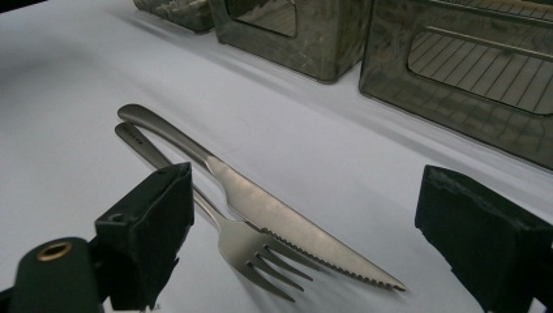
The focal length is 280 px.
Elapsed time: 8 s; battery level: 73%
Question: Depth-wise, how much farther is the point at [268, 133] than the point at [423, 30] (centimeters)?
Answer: 3.6

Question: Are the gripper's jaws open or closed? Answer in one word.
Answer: Open

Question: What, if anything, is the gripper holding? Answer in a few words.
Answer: Nothing

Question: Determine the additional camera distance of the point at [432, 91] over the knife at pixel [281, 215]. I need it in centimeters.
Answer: 2.7

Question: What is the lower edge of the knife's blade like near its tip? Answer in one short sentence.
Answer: The edge is serrated, with small teeth.

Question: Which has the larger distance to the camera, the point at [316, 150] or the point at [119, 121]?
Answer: point at [119, 121]

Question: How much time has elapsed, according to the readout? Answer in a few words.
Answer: 8 seconds

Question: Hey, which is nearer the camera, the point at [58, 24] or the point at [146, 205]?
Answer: point at [146, 205]

